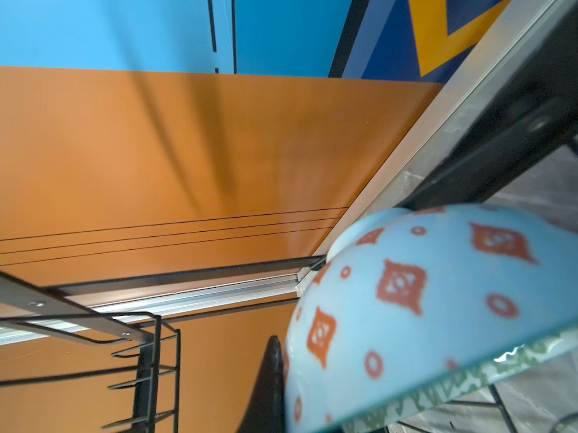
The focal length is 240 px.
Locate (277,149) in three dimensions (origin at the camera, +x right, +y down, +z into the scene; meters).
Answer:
(-0.011, -0.059, 0.227)

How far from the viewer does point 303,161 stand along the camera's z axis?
24.9cm

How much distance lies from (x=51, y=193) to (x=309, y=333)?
0.278 m

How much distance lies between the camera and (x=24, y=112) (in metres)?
0.152

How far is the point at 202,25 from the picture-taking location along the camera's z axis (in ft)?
0.420

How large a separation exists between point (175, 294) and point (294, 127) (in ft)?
1.940

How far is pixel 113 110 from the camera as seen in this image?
16.2 cm

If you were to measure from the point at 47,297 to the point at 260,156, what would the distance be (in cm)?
17.1

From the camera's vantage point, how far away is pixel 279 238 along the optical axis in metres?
0.434

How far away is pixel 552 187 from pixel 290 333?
13.5cm

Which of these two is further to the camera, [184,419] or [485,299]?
[184,419]

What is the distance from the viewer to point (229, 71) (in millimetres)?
153

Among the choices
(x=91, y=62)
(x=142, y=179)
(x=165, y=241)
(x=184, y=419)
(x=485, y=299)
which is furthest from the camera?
(x=184, y=419)

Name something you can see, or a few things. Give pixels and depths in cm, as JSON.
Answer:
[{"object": "pale green patterned bowl", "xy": [439, 301], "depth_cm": 4.9}]

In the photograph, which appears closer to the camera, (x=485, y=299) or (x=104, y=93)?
(x=485, y=299)

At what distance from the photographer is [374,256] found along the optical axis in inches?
2.47

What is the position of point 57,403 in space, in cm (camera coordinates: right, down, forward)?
(-51.5, 39.0, 55.3)

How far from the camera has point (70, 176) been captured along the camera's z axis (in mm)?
209
